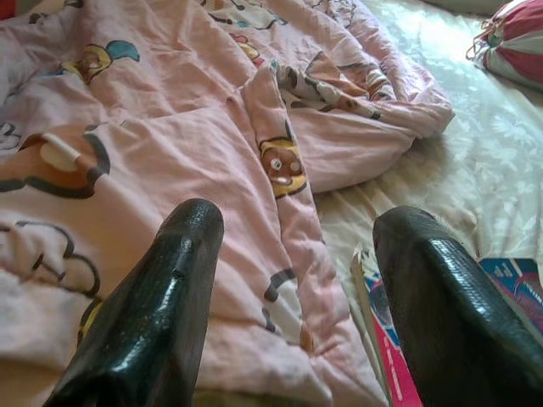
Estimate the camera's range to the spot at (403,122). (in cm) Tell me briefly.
I'd estimate 46.3 cm.

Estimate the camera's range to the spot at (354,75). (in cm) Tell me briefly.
I'd estimate 62.1 cm.

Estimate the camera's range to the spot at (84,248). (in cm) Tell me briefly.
I'd estimate 24.4 cm.

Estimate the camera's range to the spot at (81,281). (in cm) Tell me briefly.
I'd estimate 23.7 cm.

